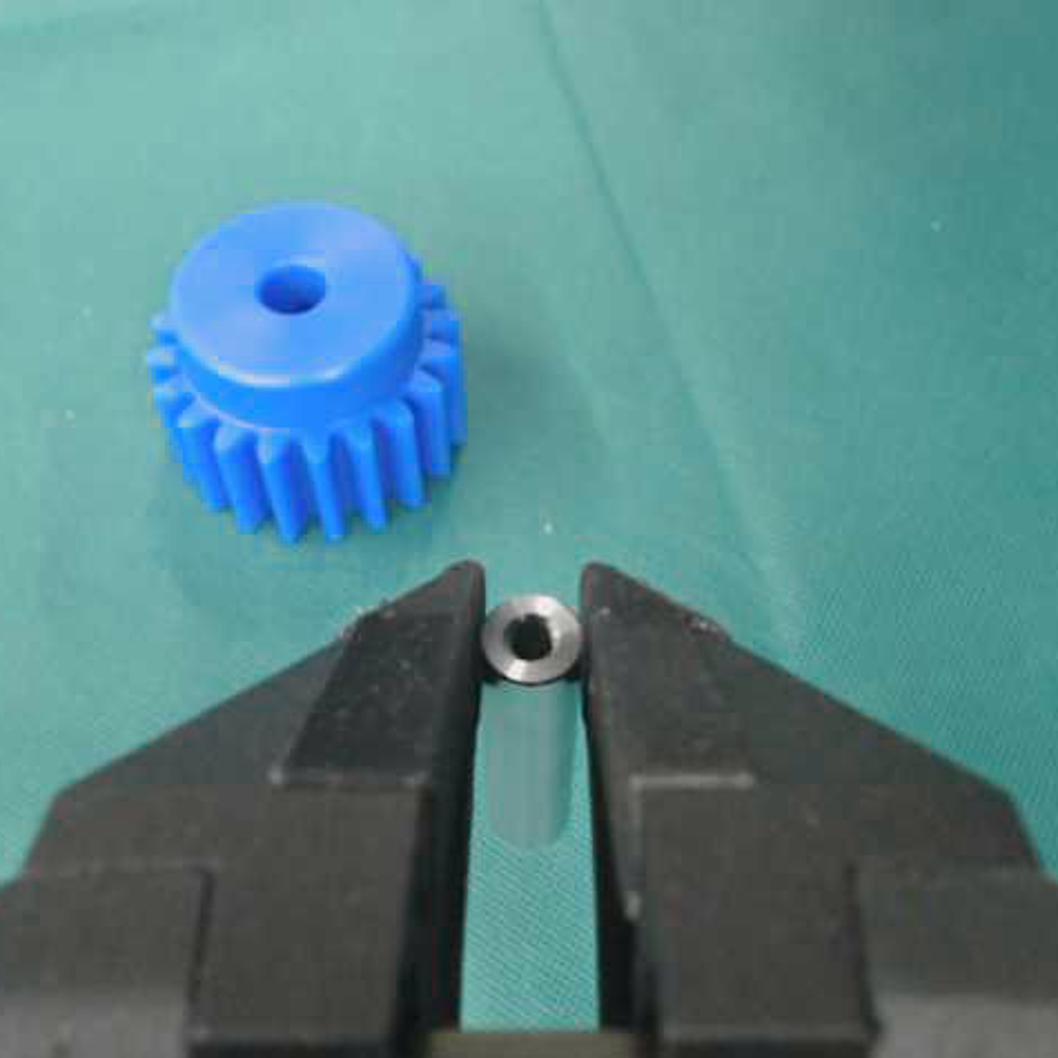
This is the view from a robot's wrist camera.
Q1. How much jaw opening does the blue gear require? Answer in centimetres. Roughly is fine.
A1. 6

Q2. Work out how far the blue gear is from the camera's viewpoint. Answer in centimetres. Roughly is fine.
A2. 28

